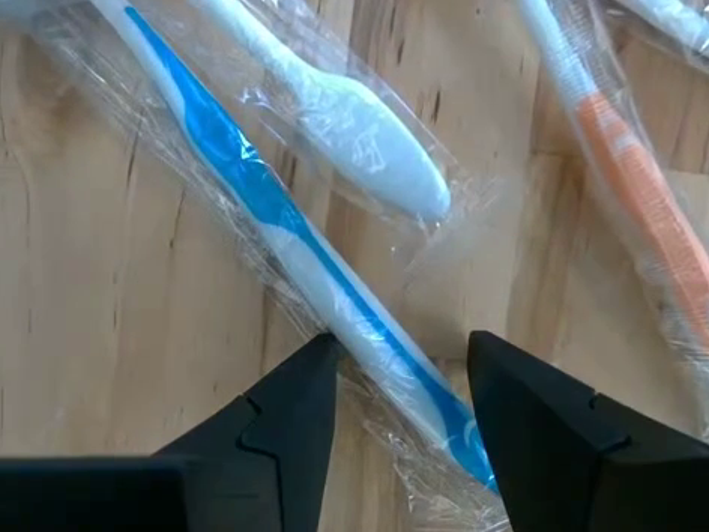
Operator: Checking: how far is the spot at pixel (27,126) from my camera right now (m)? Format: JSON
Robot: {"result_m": 0.109}
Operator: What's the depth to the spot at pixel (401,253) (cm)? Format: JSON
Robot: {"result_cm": 11.0}
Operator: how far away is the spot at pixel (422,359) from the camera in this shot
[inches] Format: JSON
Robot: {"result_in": 4.2}
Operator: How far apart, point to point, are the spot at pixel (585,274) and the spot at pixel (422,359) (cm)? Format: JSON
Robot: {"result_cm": 4.2}
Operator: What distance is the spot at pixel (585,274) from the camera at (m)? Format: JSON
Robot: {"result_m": 0.110}
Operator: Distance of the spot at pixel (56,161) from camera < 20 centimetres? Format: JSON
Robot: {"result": true}
